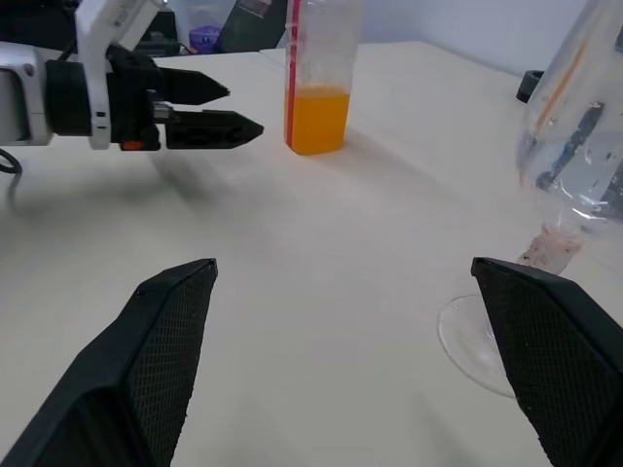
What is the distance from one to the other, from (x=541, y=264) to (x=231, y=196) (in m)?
0.22

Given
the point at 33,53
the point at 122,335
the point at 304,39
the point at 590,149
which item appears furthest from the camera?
the point at 304,39

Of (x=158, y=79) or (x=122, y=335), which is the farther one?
(x=158, y=79)

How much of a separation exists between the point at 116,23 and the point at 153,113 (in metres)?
0.06

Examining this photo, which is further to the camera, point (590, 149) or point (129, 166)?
point (129, 166)

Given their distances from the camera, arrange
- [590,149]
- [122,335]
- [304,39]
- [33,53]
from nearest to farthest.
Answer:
[122,335] → [590,149] → [33,53] → [304,39]

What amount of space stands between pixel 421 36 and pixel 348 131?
0.52 metres

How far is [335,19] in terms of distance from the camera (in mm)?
309

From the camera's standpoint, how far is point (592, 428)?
0.06m

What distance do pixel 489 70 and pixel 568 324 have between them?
73.8cm

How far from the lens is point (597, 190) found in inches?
5.14

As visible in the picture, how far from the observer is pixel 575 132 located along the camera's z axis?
0.13 metres

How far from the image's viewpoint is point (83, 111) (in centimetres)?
24.9

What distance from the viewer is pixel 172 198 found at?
0.30 m

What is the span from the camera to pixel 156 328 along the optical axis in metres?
0.07

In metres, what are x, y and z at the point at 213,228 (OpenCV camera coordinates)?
(-0.067, -0.005, 0.274)

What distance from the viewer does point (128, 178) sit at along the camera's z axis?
0.32 meters

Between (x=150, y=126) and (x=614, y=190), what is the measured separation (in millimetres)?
268

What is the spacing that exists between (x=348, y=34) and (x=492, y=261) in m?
0.28

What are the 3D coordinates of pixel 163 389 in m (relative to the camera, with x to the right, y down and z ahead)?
(-0.026, 0.028, 0.068)

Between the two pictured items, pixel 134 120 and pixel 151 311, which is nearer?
pixel 151 311

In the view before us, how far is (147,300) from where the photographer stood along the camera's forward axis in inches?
2.86

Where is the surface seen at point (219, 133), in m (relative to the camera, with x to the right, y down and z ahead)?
(-0.066, -0.076, 0.288)
